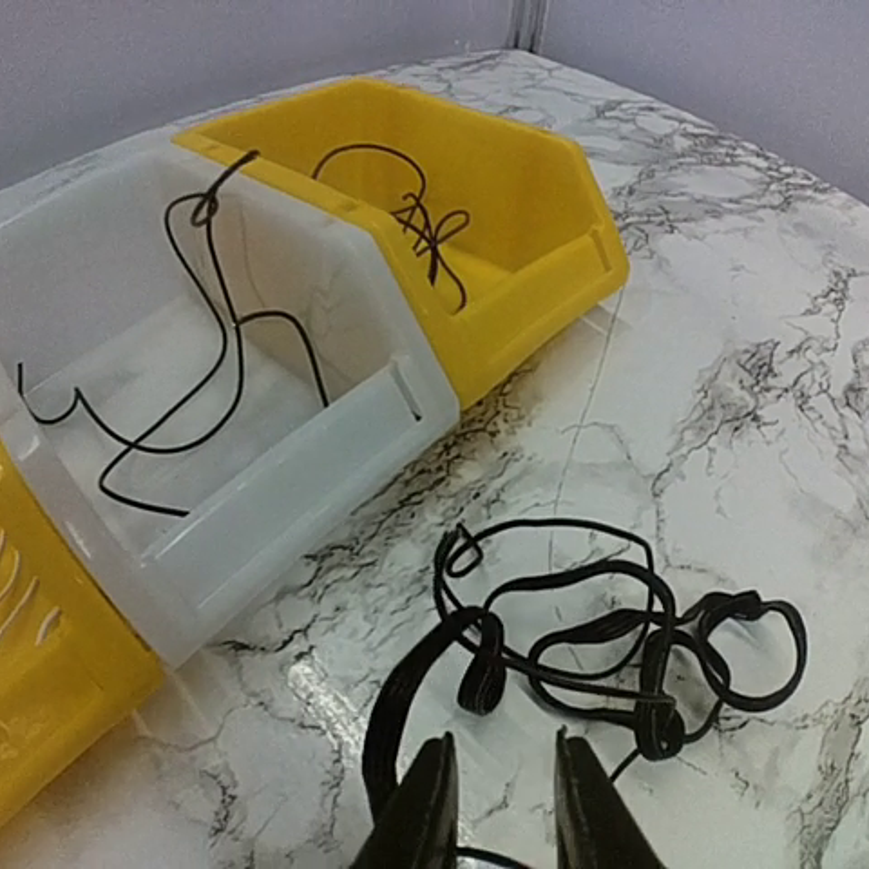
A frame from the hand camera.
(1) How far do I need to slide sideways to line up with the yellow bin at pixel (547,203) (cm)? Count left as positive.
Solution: -2.0
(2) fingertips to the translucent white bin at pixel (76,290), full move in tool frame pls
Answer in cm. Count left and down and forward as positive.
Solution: 18.4, -5.9, 16.1
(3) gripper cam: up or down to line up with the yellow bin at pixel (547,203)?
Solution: up
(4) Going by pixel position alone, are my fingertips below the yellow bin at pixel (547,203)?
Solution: yep
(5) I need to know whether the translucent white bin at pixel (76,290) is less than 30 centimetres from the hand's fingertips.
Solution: yep
